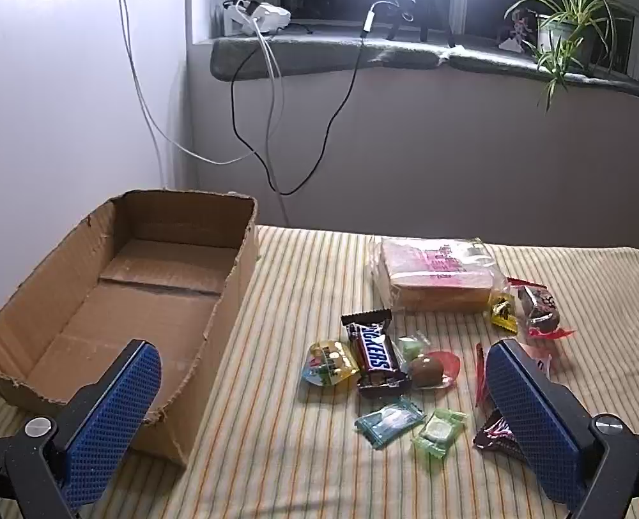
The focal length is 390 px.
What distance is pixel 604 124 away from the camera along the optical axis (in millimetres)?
644

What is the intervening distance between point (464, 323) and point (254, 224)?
210mm

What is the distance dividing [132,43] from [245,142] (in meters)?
0.313

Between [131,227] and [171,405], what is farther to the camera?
[131,227]

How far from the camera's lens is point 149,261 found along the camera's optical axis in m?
0.383

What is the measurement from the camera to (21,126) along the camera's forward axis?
0.271 m

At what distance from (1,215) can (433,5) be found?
2.681 ft

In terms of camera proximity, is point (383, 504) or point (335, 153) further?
point (335, 153)

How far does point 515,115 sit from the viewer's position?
2.157 ft

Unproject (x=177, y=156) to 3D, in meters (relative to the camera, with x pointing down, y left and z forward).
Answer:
(-0.184, 0.257, 0.662)

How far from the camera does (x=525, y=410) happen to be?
3.14 inches

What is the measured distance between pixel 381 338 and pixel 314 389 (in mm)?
64

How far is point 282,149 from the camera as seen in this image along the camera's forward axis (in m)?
0.723

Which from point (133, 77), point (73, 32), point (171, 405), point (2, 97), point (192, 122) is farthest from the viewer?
point (192, 122)

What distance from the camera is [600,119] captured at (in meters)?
0.640

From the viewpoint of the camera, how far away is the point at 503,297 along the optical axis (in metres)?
0.348

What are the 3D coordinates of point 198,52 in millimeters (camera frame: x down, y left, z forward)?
(-375, 225, 626)

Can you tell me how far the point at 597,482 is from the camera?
0.048 meters

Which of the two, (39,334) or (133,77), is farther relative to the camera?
(133,77)

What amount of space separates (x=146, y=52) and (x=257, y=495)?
56.9 centimetres

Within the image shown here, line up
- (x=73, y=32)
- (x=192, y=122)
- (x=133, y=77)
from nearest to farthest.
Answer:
(x=73, y=32) < (x=133, y=77) < (x=192, y=122)

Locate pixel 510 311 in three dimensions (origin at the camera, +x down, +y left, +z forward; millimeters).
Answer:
(52, -178, 337)

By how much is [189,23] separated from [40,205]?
47.3 centimetres
